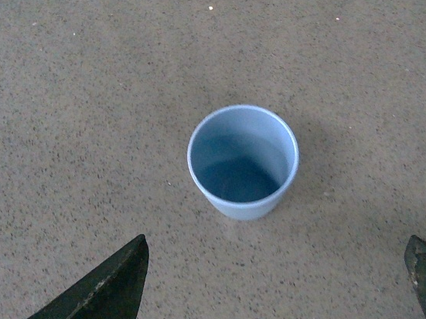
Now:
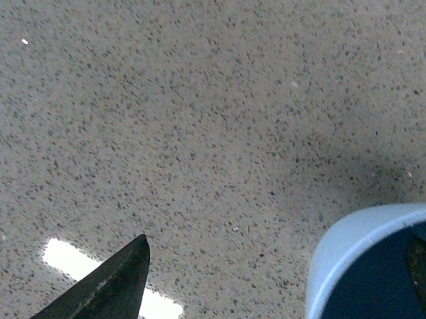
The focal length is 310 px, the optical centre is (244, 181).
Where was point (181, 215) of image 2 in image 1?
[137, 177]
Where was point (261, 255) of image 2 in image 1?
[184, 196]
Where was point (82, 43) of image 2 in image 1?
[83, 91]
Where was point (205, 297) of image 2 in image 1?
[149, 224]
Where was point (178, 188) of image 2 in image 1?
[136, 163]
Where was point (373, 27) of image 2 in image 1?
[241, 85]
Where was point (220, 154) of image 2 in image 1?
[162, 144]
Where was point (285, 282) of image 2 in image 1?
[198, 210]
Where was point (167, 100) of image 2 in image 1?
[132, 118]
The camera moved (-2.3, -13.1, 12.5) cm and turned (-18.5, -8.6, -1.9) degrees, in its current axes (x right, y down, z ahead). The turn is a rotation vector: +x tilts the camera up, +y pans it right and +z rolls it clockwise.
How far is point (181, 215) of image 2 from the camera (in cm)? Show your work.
Same point in image 1: (137, 177)
Lens distortion: small
With the camera's turn undone = (137, 177) rotated by (18.5, 8.6, 1.9) degrees = (184, 72)
Disparity in y = 72 − 215 = -143 px
Pixels from centre = 72 − 181 = -109 px
Depth = (focal length × move down − pixels from centre × move ahead) ÷ disparity = (310 × (-13.1) − (-109) × 12.5) ÷ (-143) = (-4061 − (-1362.5)) ÷ (-143) = -2698.5 ÷ (-143) = 18.9 cm
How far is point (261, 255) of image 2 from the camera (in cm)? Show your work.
Same point in image 1: (184, 196)
Lens distortion: small
With the camera's turn undone = (184, 196) rotated by (18.5, 8.6, 1.9) degrees = (232, 93)
Disparity in y = 93 − 255 = -162 px
Pixels from centre = 93 − 181 = -88 px
Depth = (focal length × move down − pixels from centre × move ahead) ÷ disparity = (310 × (-13.1) − (-88) × 12.5) ÷ (-162) = (-4061 − (-1100)) ÷ (-162) = -2961 ÷ (-162) = 18.3 cm
